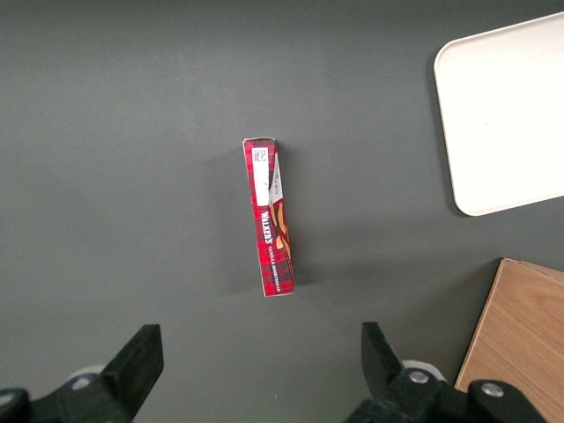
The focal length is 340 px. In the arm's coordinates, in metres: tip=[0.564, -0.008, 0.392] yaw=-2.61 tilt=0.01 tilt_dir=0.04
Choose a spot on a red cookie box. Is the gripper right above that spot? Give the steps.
Red cookie box: pixel (270, 218)
Spot straight below the gripper: (275, 219)
Gap right in the image ≈ -0.006 m
Gap up in the image ≈ 0.005 m
Image right, in the arm's axes = (cos(yaw), sin(yaw)) = (cos(-2.61), sin(-2.61)) = (-0.862, -0.507)
Image up, in the arm's axes = (-sin(yaw), cos(yaw)) = (0.507, -0.862)
Move = gap right · image right + gap up · image up = -0.006 · (-0.862, -0.507) + 0.005 · (0.507, -0.862) = (0.008, -0.001) m
Target = tip + move = (0.564, -0.008) + (0.008, -0.001) = (0.572, -0.009) m
Length of the move = √(0.008² + (-0.001)²) = 0.008 m
Lined up (within 0.02 m)? 0.008 < 0.02, so yes
